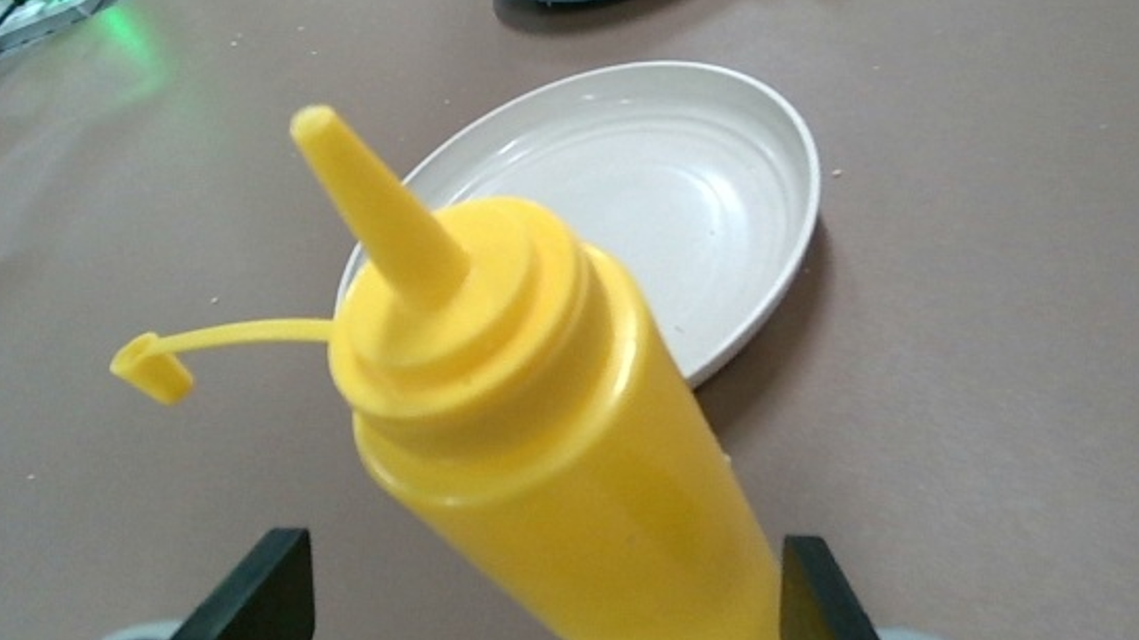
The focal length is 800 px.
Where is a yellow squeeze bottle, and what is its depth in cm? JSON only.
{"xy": [512, 386], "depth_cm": 9.4}
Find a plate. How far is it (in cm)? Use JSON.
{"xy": [678, 164], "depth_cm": 34.0}
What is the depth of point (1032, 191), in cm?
27.4
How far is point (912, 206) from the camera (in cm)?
28.9
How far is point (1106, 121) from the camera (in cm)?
28.3
